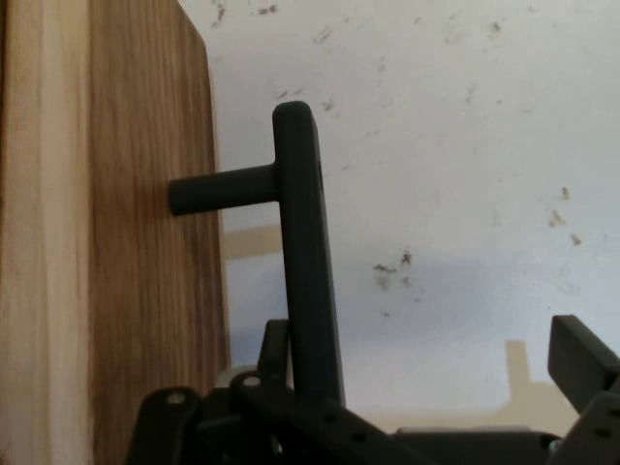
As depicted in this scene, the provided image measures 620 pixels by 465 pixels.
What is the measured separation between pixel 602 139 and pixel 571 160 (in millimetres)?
15

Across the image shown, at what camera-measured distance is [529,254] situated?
0.802ft

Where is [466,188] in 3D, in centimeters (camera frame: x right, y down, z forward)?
(6.8, -1.9, 25.7)

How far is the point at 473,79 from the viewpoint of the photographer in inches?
10.56

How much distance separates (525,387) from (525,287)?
4.0 cm

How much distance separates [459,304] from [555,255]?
44 millimetres

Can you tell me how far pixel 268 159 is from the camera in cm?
28.2

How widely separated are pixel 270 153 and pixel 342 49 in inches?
2.44

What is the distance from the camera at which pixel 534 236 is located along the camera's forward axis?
246mm

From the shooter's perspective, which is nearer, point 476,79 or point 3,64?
point 3,64

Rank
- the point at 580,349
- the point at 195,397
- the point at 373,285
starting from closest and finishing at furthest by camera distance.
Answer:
the point at 195,397 < the point at 580,349 < the point at 373,285

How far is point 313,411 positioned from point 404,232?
15.6cm

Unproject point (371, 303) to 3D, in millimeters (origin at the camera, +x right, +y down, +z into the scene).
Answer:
(26, 31, 254)

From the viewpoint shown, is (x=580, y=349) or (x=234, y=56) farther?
(x=234, y=56)

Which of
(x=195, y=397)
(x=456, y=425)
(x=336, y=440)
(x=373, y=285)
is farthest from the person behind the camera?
(x=373, y=285)

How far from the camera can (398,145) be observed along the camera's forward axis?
0.269 meters

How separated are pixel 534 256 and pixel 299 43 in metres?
0.151

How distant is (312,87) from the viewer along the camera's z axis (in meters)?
0.286

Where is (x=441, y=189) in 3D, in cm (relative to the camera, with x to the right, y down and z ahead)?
(5.8, -1.9, 25.9)

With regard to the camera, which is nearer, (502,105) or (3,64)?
(3,64)

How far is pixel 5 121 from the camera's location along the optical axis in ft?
0.509

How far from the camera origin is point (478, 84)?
0.267 m

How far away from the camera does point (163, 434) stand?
10.8 cm
